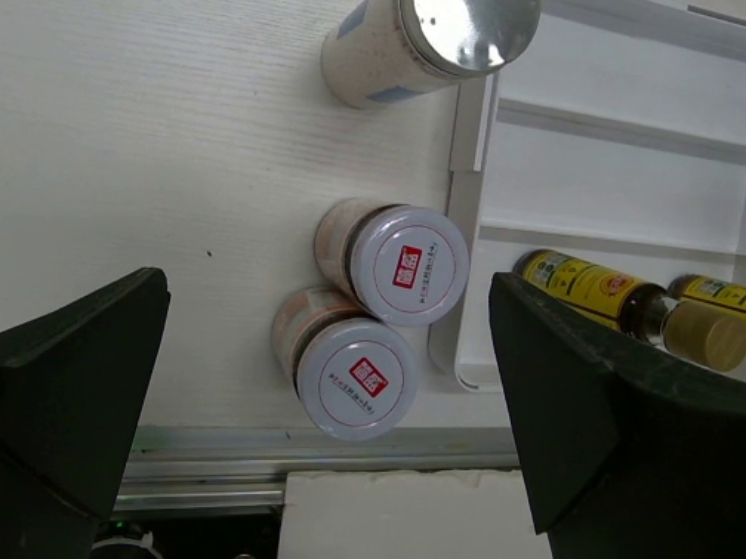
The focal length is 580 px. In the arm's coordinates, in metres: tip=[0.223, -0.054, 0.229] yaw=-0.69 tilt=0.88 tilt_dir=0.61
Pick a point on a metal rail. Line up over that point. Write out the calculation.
Metal rail: pixel (326, 450)
Where the gripper would land: (228, 229)
Error right in the picture ≈ 0.065 m
Error up in the picture ≈ -0.151 m
Picture right, in the arm's axes = (cos(yaw), sin(yaw)) = (cos(-0.69), sin(-0.69)) = (0.771, -0.637)
Picture up, in the arm's axes = (-sin(yaw), cos(yaw)) = (0.637, 0.771)
Move = error right × picture right + error up × picture up = 0.065 × (0.771, -0.637) + (-0.151) × (0.637, 0.771) = (-0.046, -0.158) m
Goal = tip + move = (0.223, -0.054) + (-0.046, -0.158) = (0.177, -0.212) m
Distance to move = √((-0.046)² + (-0.158)²) = 0.165 m
Lined up to begin with (within 0.02 m)? 0.165 ≥ 0.02, so no
